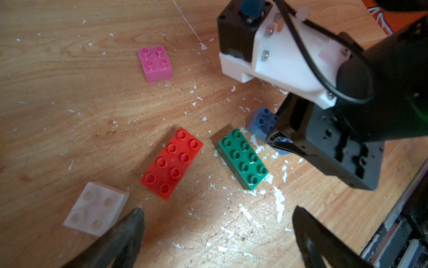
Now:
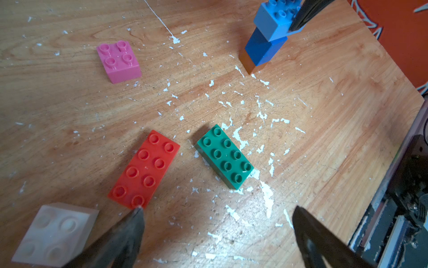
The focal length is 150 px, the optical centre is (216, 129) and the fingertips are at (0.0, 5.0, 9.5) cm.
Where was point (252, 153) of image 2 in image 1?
[267, 159]
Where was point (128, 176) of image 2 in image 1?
[158, 166]
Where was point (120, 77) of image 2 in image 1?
[155, 77]
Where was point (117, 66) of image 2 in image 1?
[154, 68]
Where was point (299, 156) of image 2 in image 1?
[312, 167]
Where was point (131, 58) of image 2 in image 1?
[166, 62]
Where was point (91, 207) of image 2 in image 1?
[123, 190]
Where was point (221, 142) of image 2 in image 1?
[240, 144]
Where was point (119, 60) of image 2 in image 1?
[156, 62]
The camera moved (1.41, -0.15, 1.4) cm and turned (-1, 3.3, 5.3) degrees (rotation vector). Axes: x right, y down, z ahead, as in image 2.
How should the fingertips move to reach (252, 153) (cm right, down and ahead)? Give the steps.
Same point in image 1: (267, 159)
Lens distortion: small
Corrected for the turn = (267, 159) rotated by (1, -3.3, -5.3) degrees = (260, 151)
Shift in x = 260 - 252 = 8 px, too small to triangulate
Estimated depth ≈ 19.6 cm
Right of the camera ≈ 4.8 cm
Down from the camera ≈ 2.9 cm
From the fingertips = (right, down, depth) - fingertips = (4.8, 2.9, 19.6) - (0.0, 5.0, 9.5) = (4.8, -2.1, 10.1) cm
Between the fingers? no
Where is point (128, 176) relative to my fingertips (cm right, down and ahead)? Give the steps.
Same point in image 1: (158, 166)
Lens distortion: small
Corrected for the turn = (158, 166) rotated by (1, -3.3, -5.3) degrees = (152, 170)
Shift in x = 152 - 128 = 24 px
Pixels from centre = 152 - 216 = -64 px
Depth = (focal length * move right - pixels from centre * move ahead) / shift = (150 * 1.41 - (-64) * 1.4) / 24 = (211.5 - (-89.6)) / 24 = 301.1 / 24 = 12.5 cm
Right of the camera ≈ -7.3 cm
Down from the camera ≈ 3.7 cm
From the fingertips = (right, down, depth) - fingertips = (-7.3, 3.7, 12.5) - (0.0, 5.0, 9.5) = (-7.3, -1.3, 3.0) cm
Between the fingers? no
